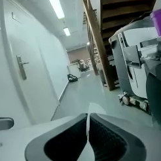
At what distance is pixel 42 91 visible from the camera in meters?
1.702

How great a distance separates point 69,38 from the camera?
3921mm

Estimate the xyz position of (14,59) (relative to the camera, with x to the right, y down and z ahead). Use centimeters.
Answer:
(-84.3, -24.0, 114.4)

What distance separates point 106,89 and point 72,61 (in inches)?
92.10

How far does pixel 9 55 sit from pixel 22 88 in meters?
0.419

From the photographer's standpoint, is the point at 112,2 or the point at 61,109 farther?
the point at 61,109

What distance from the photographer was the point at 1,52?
0.937 metres

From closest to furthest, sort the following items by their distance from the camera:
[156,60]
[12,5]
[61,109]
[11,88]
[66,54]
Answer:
[156,60]
[11,88]
[12,5]
[61,109]
[66,54]

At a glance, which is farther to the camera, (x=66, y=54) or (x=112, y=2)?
(x=66, y=54)

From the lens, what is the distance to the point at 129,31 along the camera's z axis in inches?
33.83

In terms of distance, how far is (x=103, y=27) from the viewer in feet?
5.861

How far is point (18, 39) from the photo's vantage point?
129.7 cm

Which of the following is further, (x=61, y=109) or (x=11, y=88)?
(x=61, y=109)

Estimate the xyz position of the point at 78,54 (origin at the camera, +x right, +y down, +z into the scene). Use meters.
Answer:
(-0.107, -1.086, 4.092)

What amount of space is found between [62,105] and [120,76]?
146.4cm

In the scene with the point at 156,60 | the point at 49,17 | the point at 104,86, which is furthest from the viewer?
the point at 49,17

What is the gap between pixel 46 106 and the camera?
1.644 m

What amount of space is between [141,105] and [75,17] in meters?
3.746

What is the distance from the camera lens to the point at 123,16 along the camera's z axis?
1.681 m

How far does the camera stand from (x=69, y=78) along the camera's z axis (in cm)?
403.8

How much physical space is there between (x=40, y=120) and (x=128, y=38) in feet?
5.019

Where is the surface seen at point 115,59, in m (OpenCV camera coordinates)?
(0.481, -0.279, 1.288)

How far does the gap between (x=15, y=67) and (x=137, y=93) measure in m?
1.472
